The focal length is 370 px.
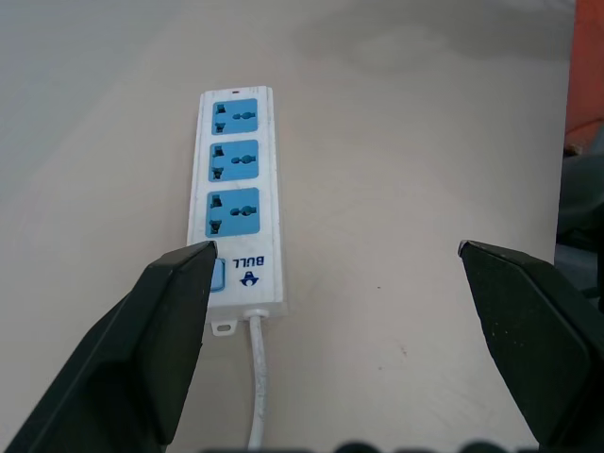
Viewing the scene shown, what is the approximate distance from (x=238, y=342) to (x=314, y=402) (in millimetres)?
56

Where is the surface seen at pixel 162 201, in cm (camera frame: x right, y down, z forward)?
(-10.3, -2.0, 27.5)

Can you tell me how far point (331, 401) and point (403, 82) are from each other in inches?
10.32

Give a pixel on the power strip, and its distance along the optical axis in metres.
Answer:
[236, 203], 0.231 metres

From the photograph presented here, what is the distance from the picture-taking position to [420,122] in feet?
0.988

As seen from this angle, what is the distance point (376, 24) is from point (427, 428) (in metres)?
0.348

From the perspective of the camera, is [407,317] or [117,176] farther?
[117,176]

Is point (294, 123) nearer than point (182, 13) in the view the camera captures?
Yes

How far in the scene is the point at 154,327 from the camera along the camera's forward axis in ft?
0.211

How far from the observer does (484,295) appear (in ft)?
0.299

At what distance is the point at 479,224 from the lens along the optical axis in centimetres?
25.8

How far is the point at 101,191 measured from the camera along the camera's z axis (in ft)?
0.926

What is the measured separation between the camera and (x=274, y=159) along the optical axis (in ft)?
0.810

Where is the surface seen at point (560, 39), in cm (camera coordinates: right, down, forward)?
(24.1, -17.7, 34.3)

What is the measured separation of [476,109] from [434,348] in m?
0.202

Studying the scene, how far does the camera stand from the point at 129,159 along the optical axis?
0.294 m

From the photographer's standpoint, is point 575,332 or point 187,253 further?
point 187,253

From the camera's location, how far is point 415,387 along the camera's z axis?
0.699 feet
